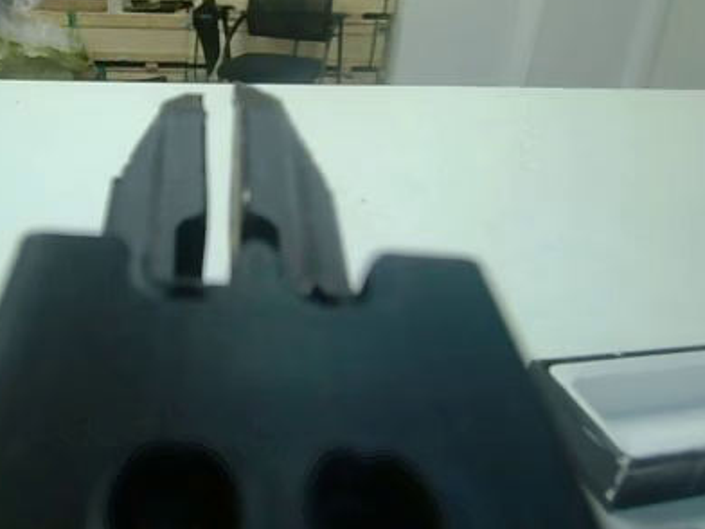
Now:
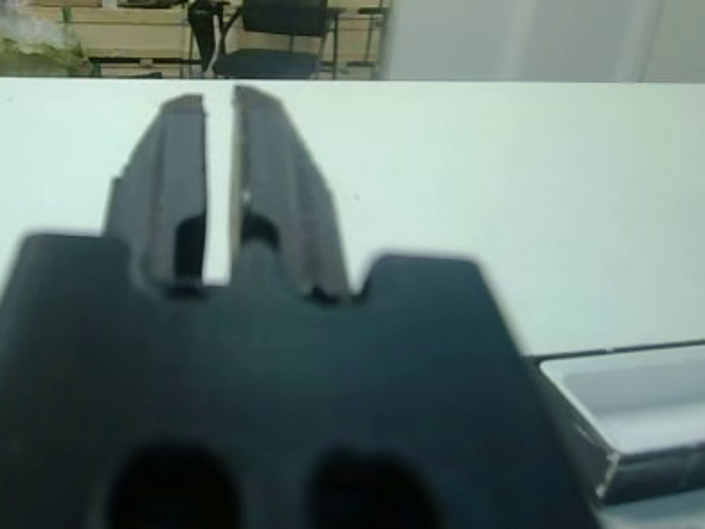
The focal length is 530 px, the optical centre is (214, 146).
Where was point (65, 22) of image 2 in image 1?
[70, 26]
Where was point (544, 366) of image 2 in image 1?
[553, 369]
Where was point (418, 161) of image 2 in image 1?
[424, 165]
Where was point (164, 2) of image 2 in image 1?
[169, 6]
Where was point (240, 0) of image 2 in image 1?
[244, 5]
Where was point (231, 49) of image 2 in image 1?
[236, 53]
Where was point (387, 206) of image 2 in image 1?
[393, 209]
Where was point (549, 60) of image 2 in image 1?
[554, 65]
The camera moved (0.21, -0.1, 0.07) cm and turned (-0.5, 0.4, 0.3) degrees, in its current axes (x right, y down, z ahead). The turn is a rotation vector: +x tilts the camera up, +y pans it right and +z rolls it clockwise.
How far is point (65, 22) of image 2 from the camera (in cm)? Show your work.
In image 1: (70, 26)
Lens distortion: small
With the camera's turn undone = (70, 26) rotated by (0.5, -0.4, -0.3) degrees = (65, 22)
Disparity in x = 65 - 65 = 0 px, too small to triangulate
Estimated depth ≈ 245.5 cm
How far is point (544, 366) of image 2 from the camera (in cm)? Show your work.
In image 1: (553, 369)
Lens distortion: small
With the camera's turn undone = (553, 369) rotated by (0.5, -0.4, -0.3) degrees = (548, 361)
Disparity in y = 361 - 366 = -5 px, too small to triangulate
Estimated depth ≈ 19.6 cm
